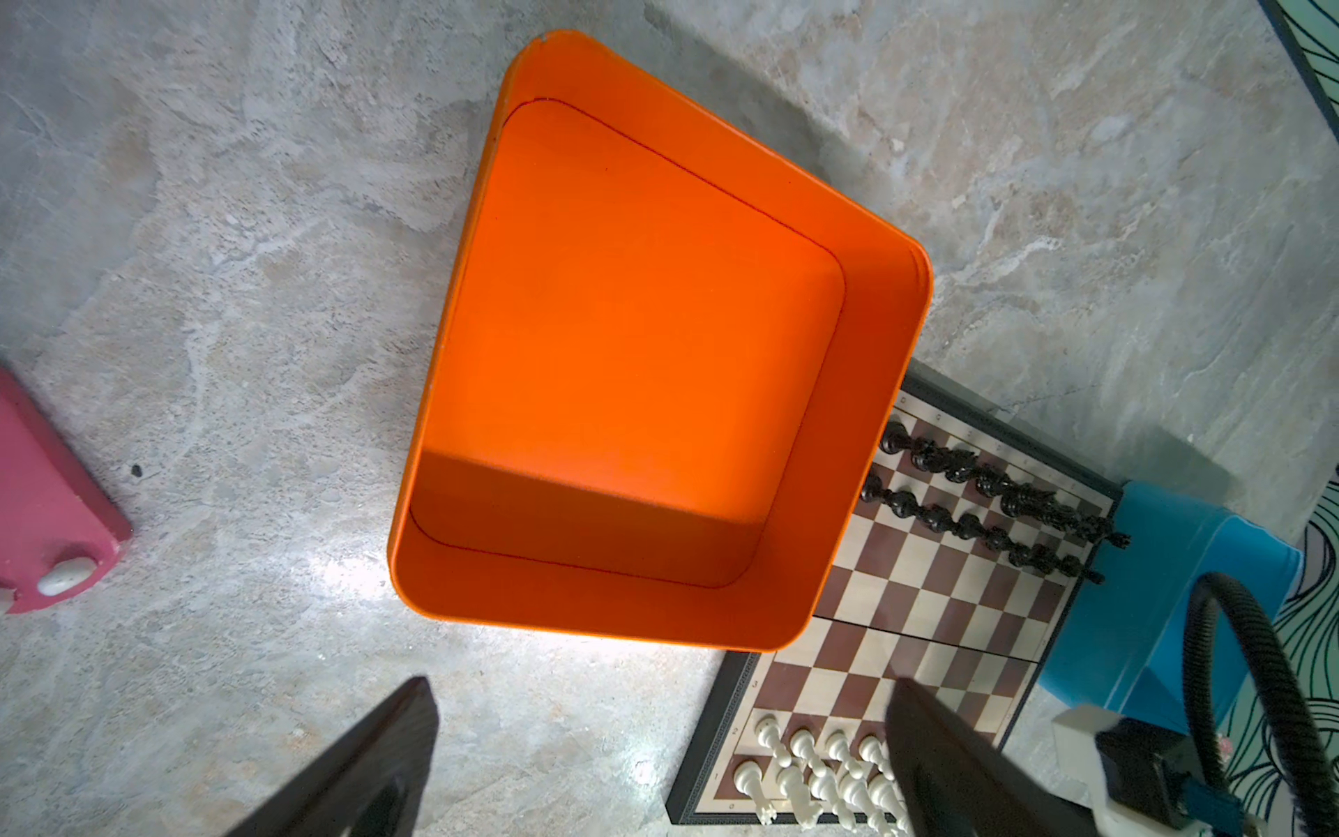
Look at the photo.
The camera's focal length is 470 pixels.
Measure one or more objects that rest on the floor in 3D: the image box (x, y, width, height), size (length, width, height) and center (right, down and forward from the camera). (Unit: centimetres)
- orange plastic bin: [388, 32, 544, 619], [18.9, 18.7, 5.0], [-0.1, -1.0, 21.0] cm

